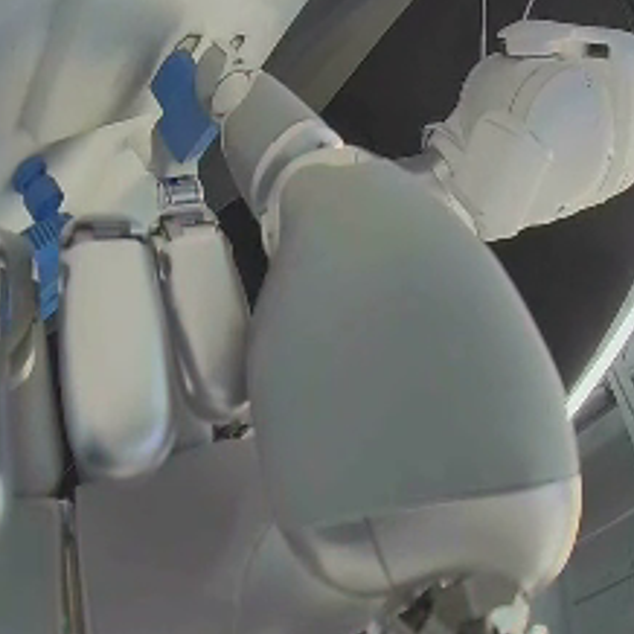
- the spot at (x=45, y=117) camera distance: 0.093 meters
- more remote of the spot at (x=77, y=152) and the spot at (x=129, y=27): The spot at (x=77, y=152)
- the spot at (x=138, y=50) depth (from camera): 0.107 meters
